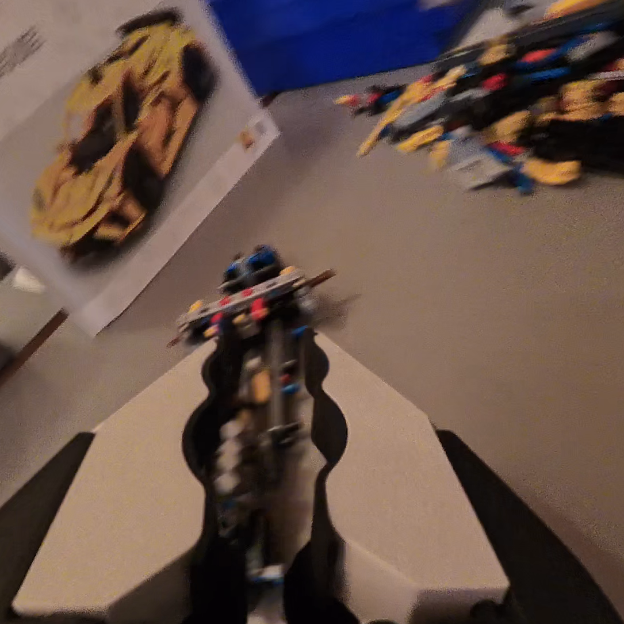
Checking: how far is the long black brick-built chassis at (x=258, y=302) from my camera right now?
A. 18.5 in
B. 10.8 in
B

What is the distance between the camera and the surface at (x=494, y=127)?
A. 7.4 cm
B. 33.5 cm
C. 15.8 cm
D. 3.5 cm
B

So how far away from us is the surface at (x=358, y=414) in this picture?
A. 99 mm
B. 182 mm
A

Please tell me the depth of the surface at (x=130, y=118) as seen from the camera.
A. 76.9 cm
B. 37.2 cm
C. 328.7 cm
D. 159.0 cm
B

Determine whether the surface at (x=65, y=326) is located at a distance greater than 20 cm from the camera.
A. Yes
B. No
A

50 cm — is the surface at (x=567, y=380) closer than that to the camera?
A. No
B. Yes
B

